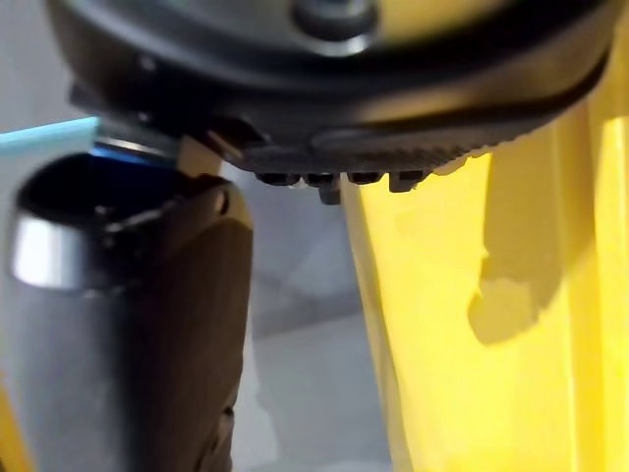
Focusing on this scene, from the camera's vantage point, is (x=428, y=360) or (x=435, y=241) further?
(x=428, y=360)

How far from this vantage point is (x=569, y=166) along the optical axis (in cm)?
9.1

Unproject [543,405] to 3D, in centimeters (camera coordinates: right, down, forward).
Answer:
(8.9, 6.5, 12.0)

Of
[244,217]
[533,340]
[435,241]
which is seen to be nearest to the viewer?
[244,217]

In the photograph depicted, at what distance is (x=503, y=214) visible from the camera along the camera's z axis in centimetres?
12.2

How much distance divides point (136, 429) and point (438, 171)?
0.15m

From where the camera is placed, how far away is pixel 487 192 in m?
0.13

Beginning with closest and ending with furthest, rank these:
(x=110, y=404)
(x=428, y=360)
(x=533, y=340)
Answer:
(x=110, y=404) < (x=533, y=340) < (x=428, y=360)

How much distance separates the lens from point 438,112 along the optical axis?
0.05m

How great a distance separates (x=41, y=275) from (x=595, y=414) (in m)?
0.15

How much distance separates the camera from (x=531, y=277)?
4.52 inches

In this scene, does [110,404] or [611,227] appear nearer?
[110,404]

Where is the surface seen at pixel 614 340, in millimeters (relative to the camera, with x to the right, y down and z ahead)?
(84, 28, 85)

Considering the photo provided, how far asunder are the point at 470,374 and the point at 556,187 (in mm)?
104

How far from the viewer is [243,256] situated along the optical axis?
6.9 cm

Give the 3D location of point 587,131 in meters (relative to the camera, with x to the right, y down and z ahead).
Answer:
(0.074, -0.031, 0.083)

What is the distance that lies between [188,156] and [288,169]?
0.02 metres

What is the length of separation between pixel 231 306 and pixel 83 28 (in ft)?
0.18

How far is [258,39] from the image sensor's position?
44 mm

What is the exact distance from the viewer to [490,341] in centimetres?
14.4

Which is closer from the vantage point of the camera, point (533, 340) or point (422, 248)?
point (533, 340)

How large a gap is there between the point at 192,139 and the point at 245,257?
27 mm

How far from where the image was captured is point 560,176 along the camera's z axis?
0.308 feet
